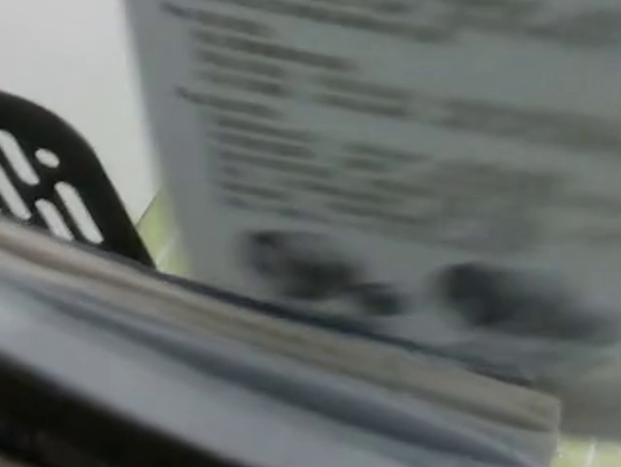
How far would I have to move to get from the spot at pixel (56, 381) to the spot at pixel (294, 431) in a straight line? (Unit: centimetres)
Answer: 5
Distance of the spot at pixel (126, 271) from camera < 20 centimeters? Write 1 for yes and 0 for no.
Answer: 0
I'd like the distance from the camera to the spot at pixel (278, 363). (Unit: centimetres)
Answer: 25
